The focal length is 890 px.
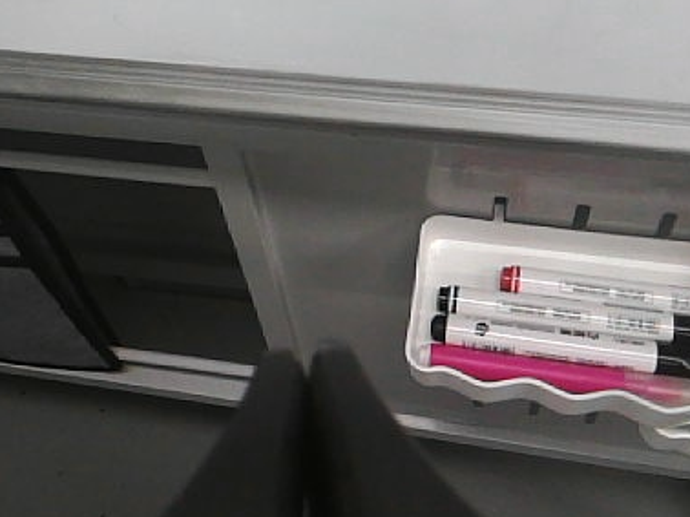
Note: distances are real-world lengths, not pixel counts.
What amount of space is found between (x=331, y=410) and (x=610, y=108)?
0.860 ft

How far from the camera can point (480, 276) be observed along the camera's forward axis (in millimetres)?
470

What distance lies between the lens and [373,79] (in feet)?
1.114

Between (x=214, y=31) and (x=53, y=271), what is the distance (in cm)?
30.3

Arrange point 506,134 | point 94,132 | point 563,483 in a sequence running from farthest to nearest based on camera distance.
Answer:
1. point 563,483
2. point 94,132
3. point 506,134

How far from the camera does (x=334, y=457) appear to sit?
0.291 feet

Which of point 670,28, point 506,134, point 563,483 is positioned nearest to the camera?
point 670,28

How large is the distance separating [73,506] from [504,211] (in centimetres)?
85.7

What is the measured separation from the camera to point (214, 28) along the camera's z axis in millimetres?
343

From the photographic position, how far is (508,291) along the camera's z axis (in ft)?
1.517

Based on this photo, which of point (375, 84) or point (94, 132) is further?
point (94, 132)

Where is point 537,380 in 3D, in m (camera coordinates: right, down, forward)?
(0.089, 0.056, 0.428)

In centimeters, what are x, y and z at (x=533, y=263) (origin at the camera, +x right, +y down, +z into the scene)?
(9.7, 0.2, 46.7)

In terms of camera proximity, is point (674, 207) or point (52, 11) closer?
point (52, 11)

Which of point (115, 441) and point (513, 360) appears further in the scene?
point (115, 441)

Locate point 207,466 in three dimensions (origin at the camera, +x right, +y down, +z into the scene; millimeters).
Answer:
(-13, 20, 87)

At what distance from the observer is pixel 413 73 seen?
336 mm

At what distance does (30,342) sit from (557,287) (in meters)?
0.427

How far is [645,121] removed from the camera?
0.328m

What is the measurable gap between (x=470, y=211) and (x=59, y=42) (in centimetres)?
21.9

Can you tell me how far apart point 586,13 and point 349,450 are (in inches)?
10.35

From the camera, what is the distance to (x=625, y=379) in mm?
435

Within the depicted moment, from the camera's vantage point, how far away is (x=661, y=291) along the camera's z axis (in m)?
0.452
